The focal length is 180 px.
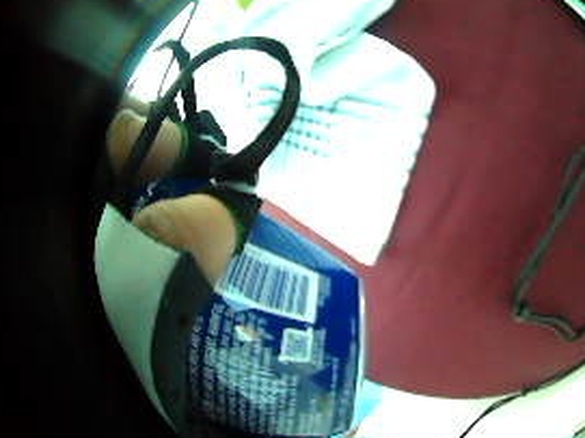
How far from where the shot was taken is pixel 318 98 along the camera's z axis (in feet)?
0.366

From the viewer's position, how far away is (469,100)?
0.143 ft

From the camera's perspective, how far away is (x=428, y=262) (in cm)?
8.9

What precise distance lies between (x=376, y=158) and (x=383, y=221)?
0.135 feet

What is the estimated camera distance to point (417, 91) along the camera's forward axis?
0.062 metres

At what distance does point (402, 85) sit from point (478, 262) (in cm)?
12.0

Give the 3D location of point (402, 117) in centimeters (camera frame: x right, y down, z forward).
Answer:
(5.6, -5.8, 7.4)

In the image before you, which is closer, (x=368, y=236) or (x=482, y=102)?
(x=482, y=102)

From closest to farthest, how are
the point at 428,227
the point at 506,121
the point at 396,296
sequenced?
the point at 506,121
the point at 428,227
the point at 396,296

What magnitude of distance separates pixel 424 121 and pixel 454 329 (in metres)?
0.161

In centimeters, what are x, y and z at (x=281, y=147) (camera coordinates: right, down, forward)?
(-1.4, -6.4, 15.8)

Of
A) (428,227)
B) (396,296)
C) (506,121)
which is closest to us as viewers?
(506,121)

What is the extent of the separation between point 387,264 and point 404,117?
0.337 feet

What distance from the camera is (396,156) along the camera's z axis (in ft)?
0.277

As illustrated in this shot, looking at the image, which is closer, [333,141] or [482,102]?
[482,102]

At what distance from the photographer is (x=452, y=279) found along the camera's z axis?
7.8 centimetres

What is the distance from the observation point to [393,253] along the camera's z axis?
0.353 feet

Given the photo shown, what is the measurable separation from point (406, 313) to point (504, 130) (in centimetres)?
15.5

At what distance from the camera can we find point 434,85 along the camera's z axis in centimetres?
5.6

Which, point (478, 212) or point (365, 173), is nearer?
point (478, 212)

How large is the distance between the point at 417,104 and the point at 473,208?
69mm

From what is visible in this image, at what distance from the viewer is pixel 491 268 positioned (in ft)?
0.177

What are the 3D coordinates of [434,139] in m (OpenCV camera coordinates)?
(0.073, -0.045, 0.067)
